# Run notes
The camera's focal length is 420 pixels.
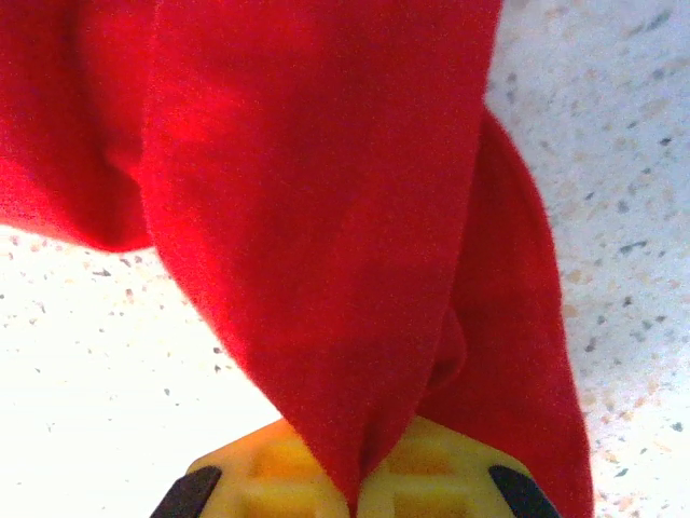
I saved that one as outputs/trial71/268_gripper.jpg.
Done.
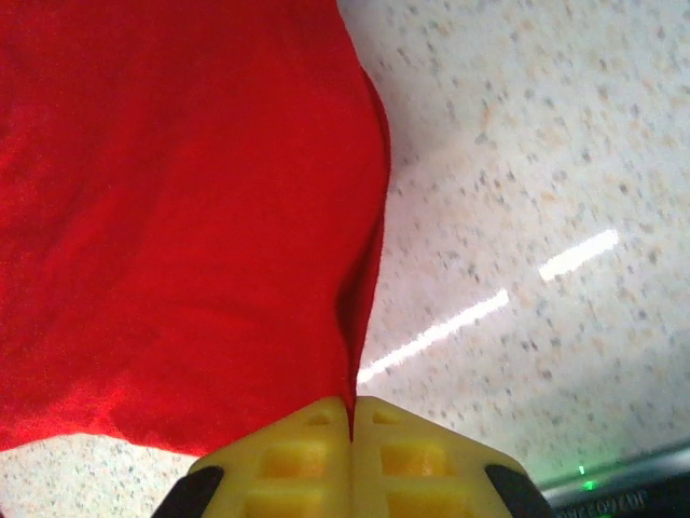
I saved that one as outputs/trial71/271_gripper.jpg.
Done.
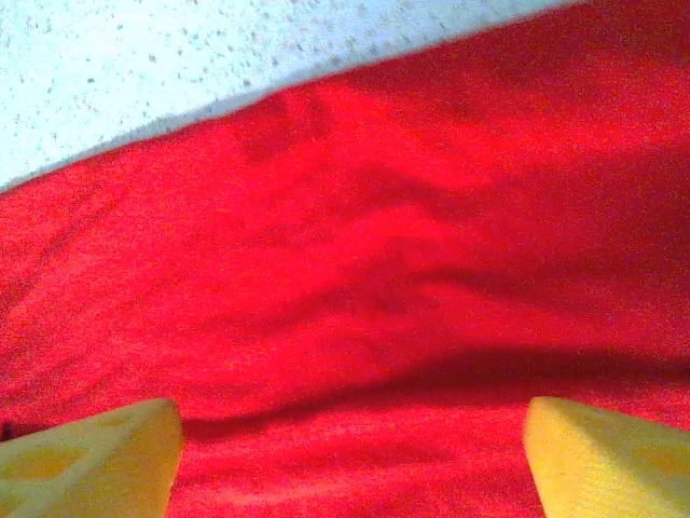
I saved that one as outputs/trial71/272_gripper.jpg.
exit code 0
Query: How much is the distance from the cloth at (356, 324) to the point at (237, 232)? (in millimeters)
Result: about 65 millimeters
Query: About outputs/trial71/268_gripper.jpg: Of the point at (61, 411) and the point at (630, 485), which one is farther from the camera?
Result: the point at (61, 411)
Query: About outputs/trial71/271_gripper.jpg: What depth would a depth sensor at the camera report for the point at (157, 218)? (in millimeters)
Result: about 193 millimeters
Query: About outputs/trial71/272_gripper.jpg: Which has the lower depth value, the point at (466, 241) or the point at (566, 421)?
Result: the point at (566, 421)
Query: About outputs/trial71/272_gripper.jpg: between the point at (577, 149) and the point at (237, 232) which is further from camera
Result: the point at (237, 232)
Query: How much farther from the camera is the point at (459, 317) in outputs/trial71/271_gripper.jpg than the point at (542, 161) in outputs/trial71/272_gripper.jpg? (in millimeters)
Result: 37 millimeters
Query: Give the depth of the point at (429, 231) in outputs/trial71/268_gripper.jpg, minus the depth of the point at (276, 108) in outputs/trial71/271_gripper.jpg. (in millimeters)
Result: -85 millimeters
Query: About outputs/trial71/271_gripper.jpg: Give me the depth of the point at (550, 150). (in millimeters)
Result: about 150 millimeters
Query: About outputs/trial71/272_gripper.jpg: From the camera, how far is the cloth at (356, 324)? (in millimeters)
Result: about 170 millimeters
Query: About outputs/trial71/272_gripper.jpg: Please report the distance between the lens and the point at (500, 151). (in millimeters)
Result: about 146 millimeters
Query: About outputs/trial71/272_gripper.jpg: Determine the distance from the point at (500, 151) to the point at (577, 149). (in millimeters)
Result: about 24 millimeters
